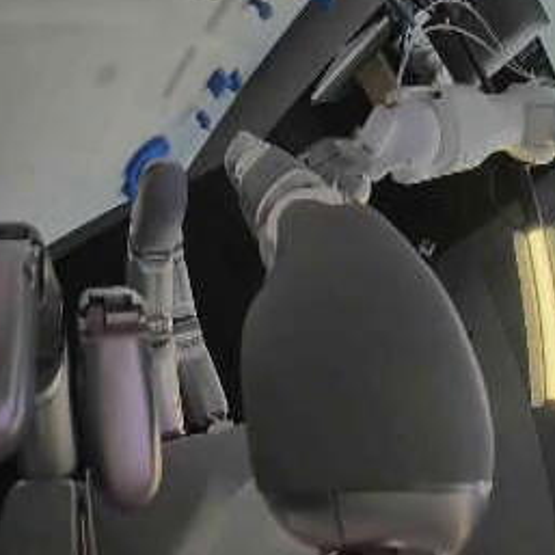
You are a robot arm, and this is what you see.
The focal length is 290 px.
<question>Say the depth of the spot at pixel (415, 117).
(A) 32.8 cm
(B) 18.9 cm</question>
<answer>(A)</answer>
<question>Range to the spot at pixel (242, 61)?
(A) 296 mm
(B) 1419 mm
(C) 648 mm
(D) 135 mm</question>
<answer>(A)</answer>
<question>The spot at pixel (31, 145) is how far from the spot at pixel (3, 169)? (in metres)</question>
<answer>0.023 m</answer>
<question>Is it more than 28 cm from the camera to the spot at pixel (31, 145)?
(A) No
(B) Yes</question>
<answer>(A)</answer>
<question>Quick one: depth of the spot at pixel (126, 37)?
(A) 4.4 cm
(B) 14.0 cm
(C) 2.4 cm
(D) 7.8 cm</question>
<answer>(B)</answer>
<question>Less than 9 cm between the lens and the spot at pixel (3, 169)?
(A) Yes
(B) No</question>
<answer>(B)</answer>
